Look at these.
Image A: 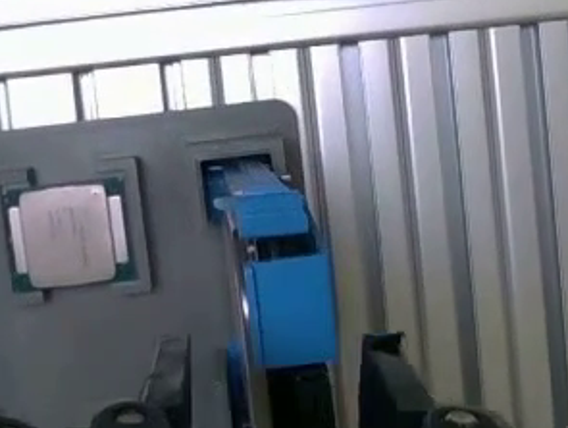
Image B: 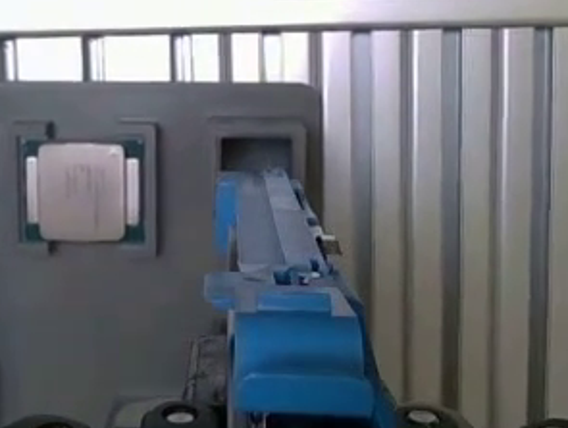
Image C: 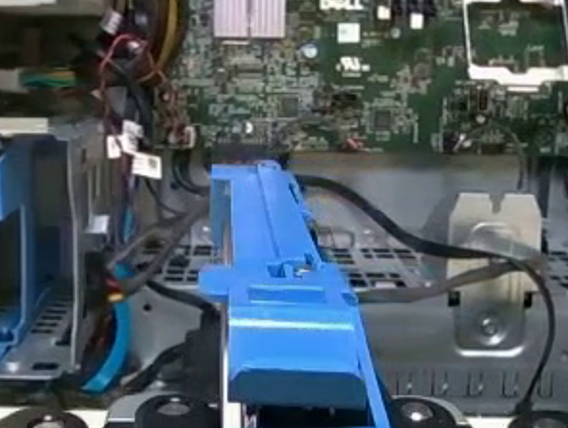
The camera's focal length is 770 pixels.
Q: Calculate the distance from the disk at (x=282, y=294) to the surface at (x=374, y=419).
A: Approx. 24 millimeters
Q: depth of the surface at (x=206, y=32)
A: Approx. 467 millimeters
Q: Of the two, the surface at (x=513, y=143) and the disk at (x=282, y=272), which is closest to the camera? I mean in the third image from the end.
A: The disk at (x=282, y=272)
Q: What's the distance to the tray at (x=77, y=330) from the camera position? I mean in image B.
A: Approx. 342 millimeters
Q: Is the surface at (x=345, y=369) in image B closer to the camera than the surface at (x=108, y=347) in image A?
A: Yes
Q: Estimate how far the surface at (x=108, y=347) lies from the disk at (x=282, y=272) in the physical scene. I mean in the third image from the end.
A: Approx. 176 millimeters
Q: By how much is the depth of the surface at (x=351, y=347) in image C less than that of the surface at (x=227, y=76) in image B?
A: 222 millimeters
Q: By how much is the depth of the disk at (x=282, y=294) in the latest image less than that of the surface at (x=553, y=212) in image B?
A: 232 millimeters
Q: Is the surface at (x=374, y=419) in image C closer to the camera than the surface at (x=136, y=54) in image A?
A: Yes
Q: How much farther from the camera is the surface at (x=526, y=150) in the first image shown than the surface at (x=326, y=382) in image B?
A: 232 millimeters
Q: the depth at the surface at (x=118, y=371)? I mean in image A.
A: Approx. 340 millimeters
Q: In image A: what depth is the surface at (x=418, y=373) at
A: Approx. 357 millimeters
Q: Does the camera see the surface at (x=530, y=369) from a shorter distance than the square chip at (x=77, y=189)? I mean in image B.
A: No
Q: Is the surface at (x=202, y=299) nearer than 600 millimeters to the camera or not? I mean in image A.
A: Yes
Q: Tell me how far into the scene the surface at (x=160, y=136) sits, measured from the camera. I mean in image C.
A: Approx. 469 millimeters
